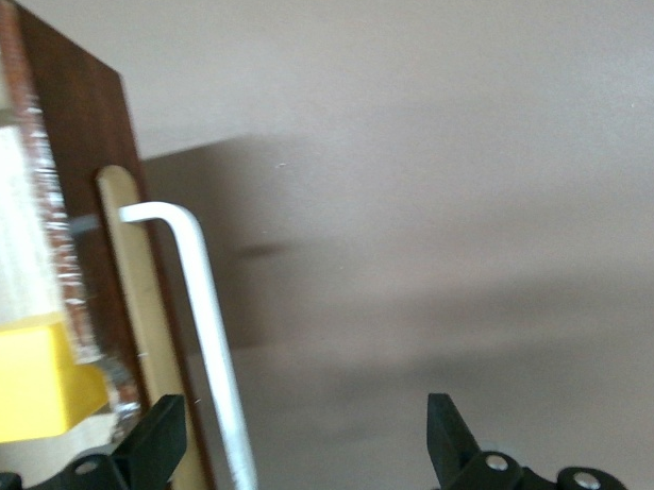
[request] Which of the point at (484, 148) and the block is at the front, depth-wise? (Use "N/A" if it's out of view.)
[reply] the block
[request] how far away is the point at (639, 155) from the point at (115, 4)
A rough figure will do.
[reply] 434 millimetres
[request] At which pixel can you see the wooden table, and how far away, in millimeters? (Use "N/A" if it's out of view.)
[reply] N/A
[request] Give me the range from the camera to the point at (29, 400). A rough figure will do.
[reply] 183 millimetres
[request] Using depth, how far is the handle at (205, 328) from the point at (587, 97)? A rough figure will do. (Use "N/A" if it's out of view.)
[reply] 322 millimetres
